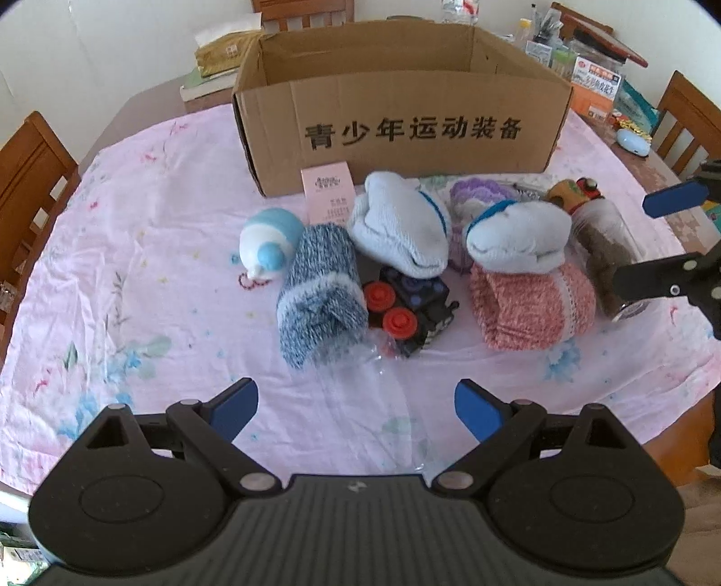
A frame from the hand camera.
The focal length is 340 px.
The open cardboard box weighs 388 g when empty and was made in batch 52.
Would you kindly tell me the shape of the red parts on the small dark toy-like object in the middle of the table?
Round, like discs
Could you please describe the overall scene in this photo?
A table with a pale floral cloth holds an open cardboard box, with a cluster of rolled knitted items, a small pink box and other little objects in front of it. Wooden chairs stand around the table, and more items sit near its back edge. Black gripper parts with blue tips reach in from the bottom and the right.
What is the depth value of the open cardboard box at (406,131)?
About 243 millimetres
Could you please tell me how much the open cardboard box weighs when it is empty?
The open cardboard box weighs 388 g when empty.
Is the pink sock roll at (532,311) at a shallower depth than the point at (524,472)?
No
